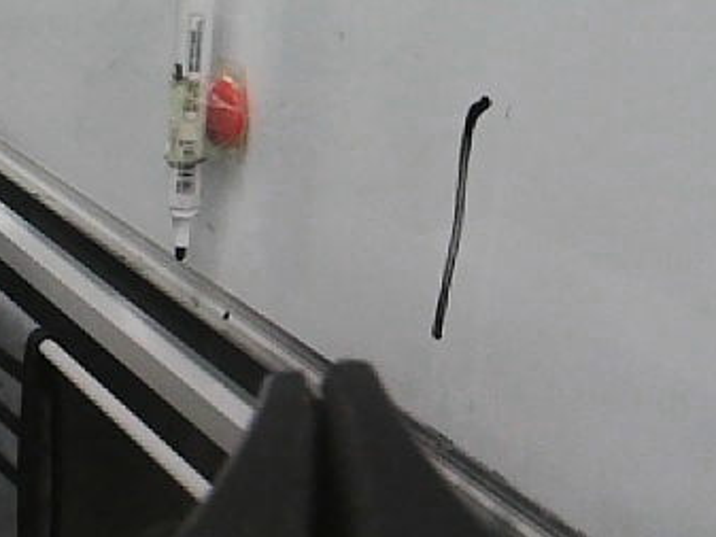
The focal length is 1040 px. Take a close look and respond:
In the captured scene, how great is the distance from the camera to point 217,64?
42.9 cm

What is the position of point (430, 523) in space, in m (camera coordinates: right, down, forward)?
(0.005, 0.019, 0.083)

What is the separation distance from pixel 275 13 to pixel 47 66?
20.3 centimetres

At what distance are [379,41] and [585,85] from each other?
3.37 inches

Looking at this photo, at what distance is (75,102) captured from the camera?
0.532 meters

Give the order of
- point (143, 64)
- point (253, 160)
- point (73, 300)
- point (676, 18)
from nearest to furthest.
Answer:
point (676, 18) < point (253, 160) < point (143, 64) < point (73, 300)

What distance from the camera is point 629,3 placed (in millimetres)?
283

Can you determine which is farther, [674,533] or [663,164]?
[674,533]

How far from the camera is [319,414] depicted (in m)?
0.101

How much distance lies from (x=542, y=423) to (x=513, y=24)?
0.414 ft

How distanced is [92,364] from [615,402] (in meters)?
0.351

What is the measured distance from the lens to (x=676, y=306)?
0.293m

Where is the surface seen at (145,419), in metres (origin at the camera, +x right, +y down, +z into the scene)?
(-0.111, 0.078, 0.550)

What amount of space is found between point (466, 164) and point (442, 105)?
0.021 metres

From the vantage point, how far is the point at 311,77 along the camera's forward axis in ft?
1.268

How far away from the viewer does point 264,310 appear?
1.441ft

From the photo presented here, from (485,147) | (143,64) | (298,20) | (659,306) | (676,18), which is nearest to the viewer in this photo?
(676,18)

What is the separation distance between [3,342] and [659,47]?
48.7 centimetres

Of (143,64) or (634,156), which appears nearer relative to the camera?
(634,156)

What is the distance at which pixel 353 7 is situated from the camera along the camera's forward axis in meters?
0.363

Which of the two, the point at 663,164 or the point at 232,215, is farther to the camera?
the point at 232,215

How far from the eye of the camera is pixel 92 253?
1.829ft

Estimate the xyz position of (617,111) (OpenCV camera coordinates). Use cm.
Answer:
(7.3, -4.4, 29.3)
